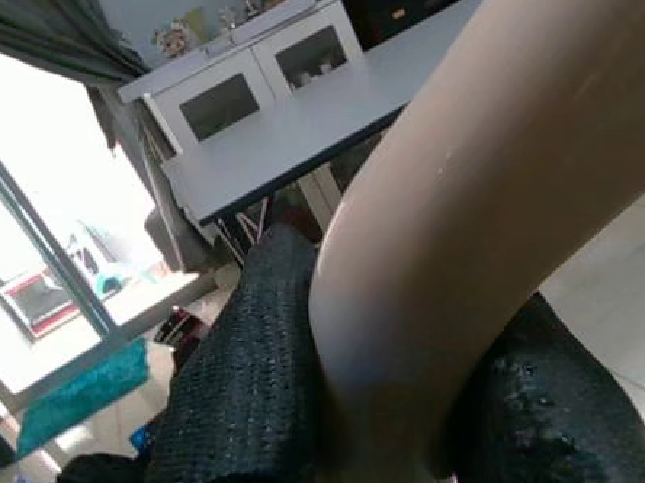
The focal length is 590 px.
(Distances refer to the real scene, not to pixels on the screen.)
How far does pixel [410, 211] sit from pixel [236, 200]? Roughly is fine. 98 centimeters
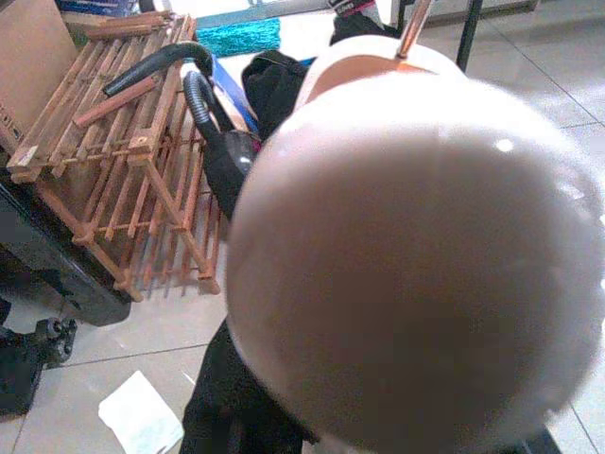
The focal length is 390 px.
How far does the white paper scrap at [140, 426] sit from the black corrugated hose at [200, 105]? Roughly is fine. 67 centimeters
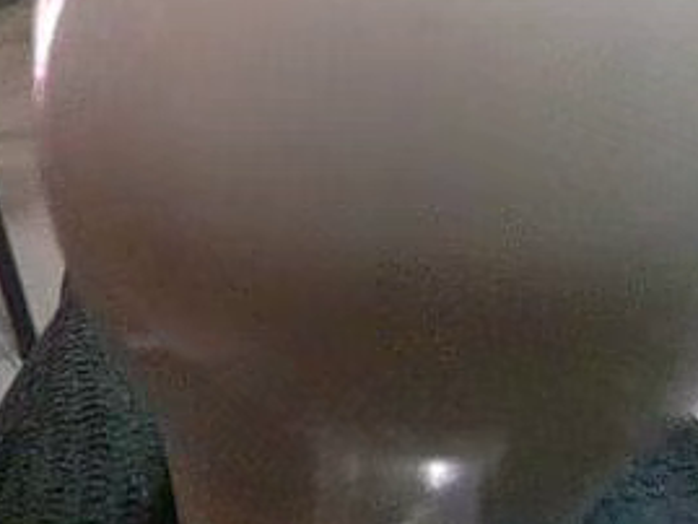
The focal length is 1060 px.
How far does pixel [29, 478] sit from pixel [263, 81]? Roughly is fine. 3 centimeters
